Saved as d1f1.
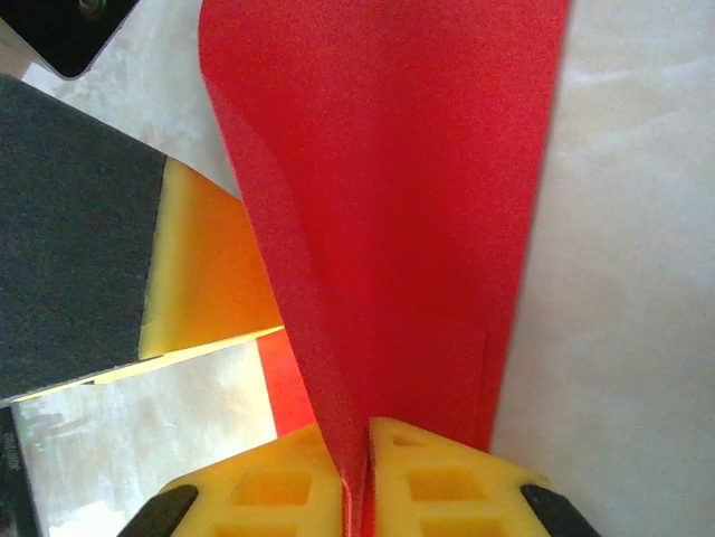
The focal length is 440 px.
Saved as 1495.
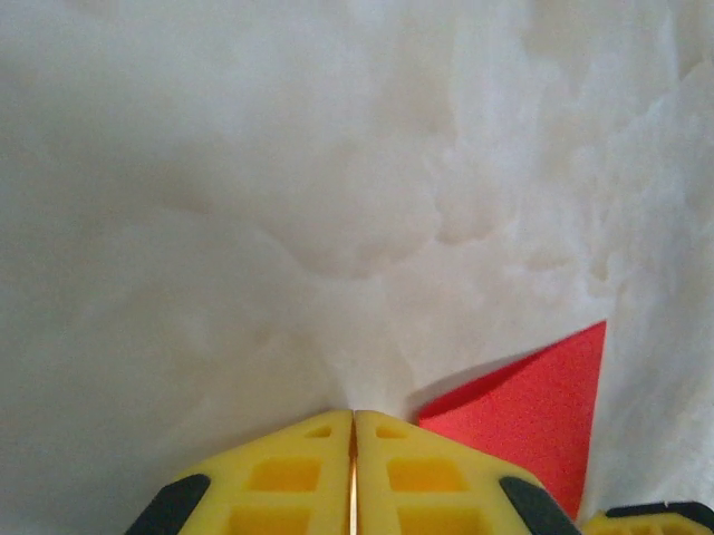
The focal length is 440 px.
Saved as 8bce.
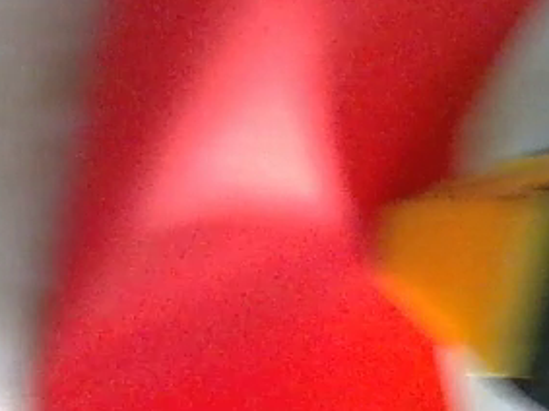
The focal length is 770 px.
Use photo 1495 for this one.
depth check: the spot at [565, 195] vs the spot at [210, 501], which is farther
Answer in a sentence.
The farther one is the spot at [565, 195].
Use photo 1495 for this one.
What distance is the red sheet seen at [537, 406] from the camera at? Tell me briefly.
14.2 centimeters from the camera.
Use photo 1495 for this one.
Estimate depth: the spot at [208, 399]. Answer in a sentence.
It's about 7.5 centimeters away.
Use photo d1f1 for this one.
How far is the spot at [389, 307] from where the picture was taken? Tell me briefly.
10.1 centimeters or so.
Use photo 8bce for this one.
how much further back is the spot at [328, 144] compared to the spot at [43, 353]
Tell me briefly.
About 2.7 centimeters.
